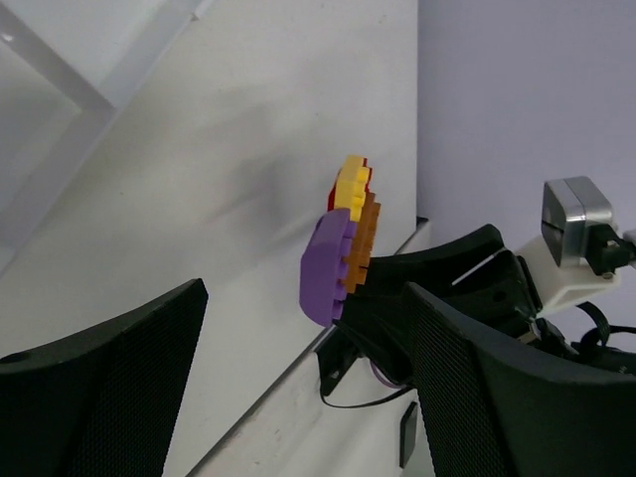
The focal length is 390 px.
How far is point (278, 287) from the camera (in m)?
0.382
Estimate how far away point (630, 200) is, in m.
0.534
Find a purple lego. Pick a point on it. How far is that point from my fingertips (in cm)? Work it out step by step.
Where the fingertips would meet: pixel (301, 287), depth: about 14.9 cm
Purple lego: pixel (323, 267), depth: about 19.6 cm
Forward = object depth - fingertip depth = 19.6 - 14.9 = 4.7 cm
Right of the fingertips: about 0.9 cm
Down from the fingertips: about -0.4 cm
Total distance = sqrt(forward^2 + right^2 + down^2) = sqrt(4.7^2 + 0.9^2 + (-0.4)^2) = 4.8 cm
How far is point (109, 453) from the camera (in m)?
0.084
